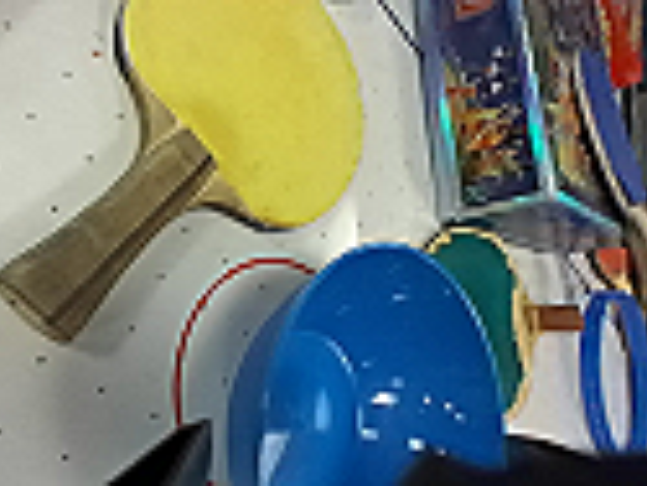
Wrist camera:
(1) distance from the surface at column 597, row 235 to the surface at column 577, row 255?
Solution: Straight line: 14.5 centimeters.
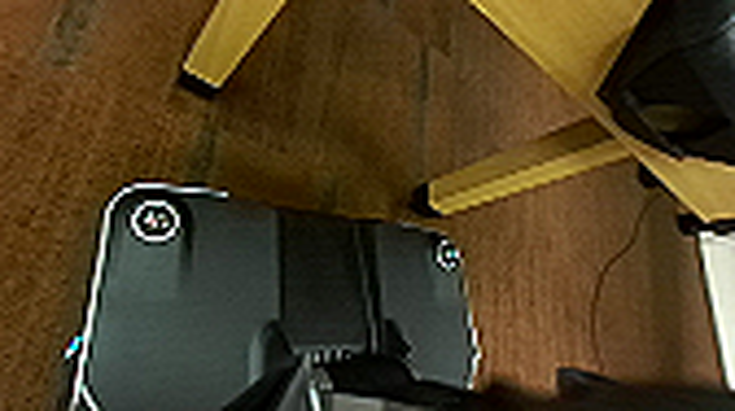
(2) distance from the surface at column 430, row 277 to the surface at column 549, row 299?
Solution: Straight line: 97.8 centimeters.
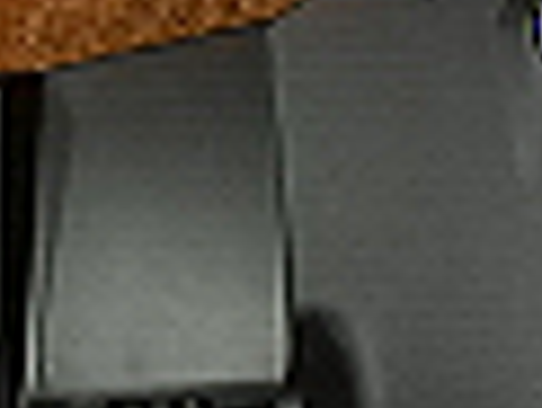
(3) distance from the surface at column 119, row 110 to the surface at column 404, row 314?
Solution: Straight line: 22.5 centimeters.
